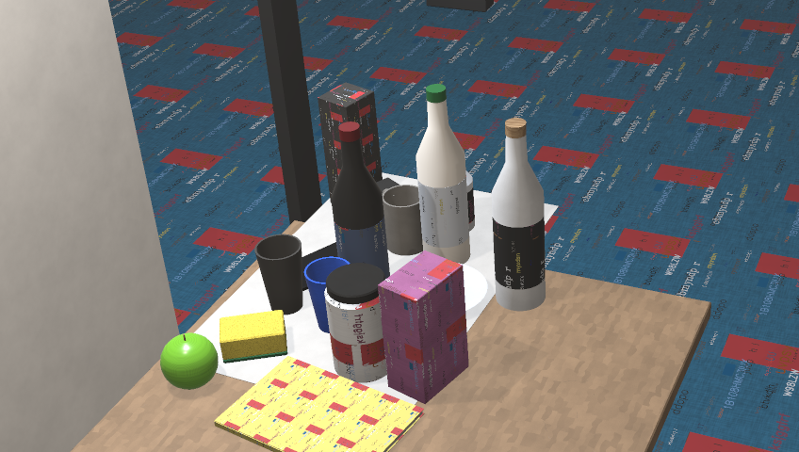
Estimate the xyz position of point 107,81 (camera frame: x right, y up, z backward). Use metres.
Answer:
(-0.498, 0.247, -2.128)

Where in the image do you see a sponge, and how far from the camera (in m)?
(252, 336), 1.808 m

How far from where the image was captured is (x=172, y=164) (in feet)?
13.07

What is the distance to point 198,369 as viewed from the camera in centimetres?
174.0

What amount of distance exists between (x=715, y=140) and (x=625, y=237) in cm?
62.2

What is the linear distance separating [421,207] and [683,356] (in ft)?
1.53

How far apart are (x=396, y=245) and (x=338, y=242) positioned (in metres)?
0.18

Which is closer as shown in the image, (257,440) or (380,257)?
(257,440)

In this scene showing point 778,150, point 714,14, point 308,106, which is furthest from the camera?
point 714,14

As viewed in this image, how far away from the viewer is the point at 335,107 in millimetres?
2059

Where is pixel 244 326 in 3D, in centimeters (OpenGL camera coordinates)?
(-22.8, -14.8, -183.1)

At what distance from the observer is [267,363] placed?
1818mm

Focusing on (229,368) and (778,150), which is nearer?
(229,368)

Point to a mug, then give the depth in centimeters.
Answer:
[402, 219], 199.4 centimeters

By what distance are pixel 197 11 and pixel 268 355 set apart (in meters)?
3.46

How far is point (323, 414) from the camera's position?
66.87 inches

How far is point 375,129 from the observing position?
83.29 inches

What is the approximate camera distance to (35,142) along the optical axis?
1.99 metres

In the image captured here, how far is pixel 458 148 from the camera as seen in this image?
190.3 centimetres
